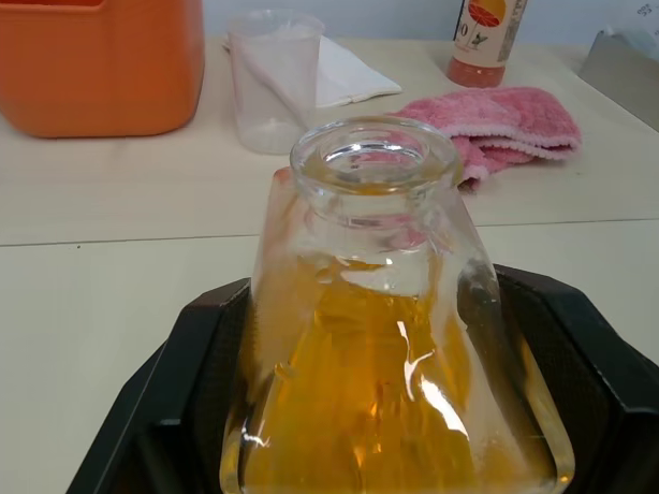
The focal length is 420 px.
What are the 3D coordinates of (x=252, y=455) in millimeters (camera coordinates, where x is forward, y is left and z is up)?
(67, 12, -33)

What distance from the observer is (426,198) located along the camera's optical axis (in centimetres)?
8.6

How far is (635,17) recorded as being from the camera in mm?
443

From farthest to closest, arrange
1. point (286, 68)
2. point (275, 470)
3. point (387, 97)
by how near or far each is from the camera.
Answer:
1. point (387, 97)
2. point (286, 68)
3. point (275, 470)

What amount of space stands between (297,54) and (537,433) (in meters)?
0.292

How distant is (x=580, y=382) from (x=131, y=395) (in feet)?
0.226

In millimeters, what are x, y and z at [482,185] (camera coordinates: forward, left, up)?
(333, -121, 49)

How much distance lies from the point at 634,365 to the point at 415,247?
0.040 metres

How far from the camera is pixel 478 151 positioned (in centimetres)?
32.6

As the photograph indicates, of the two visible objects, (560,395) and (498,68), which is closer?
(560,395)

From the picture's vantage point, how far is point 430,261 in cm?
8.2

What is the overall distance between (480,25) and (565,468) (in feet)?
1.492

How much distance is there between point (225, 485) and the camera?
0.216 ft

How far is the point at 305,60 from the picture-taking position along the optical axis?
306 mm

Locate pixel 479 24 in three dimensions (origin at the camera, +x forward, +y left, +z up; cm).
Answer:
(41.9, -15.1, 22.5)

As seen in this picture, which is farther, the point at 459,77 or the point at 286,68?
the point at 459,77

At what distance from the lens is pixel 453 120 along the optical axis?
319 millimetres

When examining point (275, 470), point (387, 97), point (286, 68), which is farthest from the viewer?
point (387, 97)

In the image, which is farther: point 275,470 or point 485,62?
point 485,62

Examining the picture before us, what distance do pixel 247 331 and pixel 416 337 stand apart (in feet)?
0.102

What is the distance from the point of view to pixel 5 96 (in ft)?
1.024

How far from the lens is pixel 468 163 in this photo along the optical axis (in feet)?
1.051
